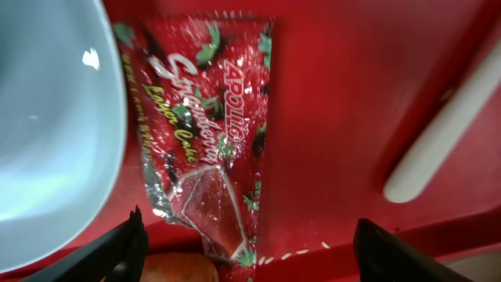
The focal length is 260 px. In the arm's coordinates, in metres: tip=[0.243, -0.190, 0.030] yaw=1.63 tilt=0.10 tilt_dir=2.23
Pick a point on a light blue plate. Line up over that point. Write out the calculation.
Light blue plate: pixel (63, 112)
Where the gripper would land: (244, 188)
Error right in the picture ≈ -0.078 m
Error up in the picture ≈ 0.037 m
Picture right, in the arm's axes = (cos(yaw), sin(yaw)) = (cos(1.63), sin(1.63)) = (-0.059, 0.998)
Picture up, in the arm's axes = (-sin(yaw), cos(yaw)) = (-0.998, -0.059)
Move = error right · picture right + error up · picture up = -0.078 · (-0.059, 0.998) + 0.037 · (-0.998, -0.059) = (-0.032, -0.080) m
New position = tip + move = (0.243, -0.190) + (-0.032, -0.080) = (0.211, -0.270) m
Length of the move = √((-0.032)² + (-0.080)²) = 0.086 m
Lined up before the move (within 0.02 m)? 0.086 ≥ 0.02, so no
